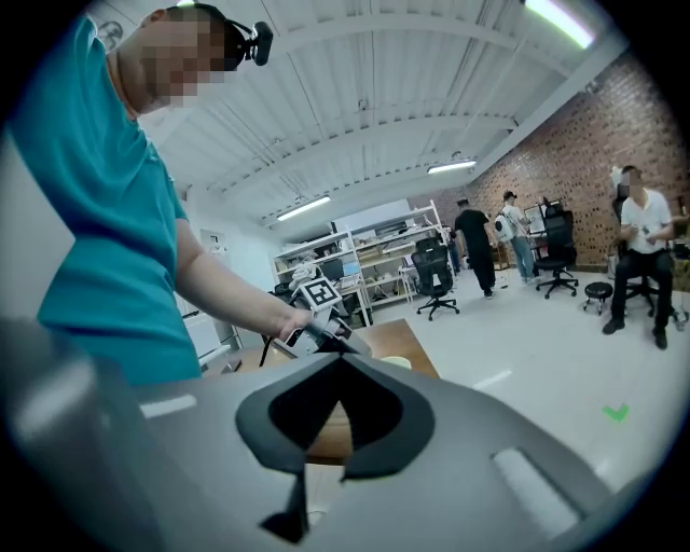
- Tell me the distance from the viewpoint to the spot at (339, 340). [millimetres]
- Approximately 265 millimetres
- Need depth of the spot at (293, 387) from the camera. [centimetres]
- Approximately 6.4 centimetres
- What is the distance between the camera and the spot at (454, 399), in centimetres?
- Approximately 4.9 centimetres
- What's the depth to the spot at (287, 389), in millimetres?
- Approximately 61 millimetres
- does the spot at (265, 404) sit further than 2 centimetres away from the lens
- Yes
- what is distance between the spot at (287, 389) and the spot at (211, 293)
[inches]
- Approximately 12.6 inches
